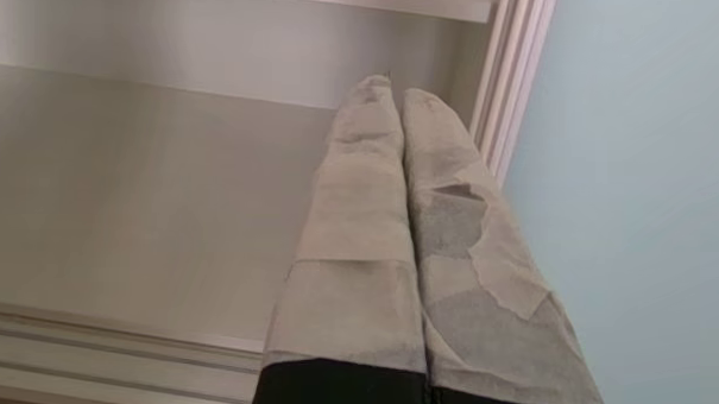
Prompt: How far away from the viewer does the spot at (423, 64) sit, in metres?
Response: About 1.162 metres.

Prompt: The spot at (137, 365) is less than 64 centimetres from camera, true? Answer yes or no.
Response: No

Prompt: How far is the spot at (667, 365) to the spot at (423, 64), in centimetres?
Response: Best guess: 61.4 centimetres.

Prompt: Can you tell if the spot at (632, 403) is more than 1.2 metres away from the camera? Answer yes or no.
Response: No

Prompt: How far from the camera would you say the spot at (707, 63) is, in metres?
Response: Depth: 0.498 metres.

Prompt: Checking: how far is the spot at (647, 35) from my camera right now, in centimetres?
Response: Somewhere near 49.0 centimetres.

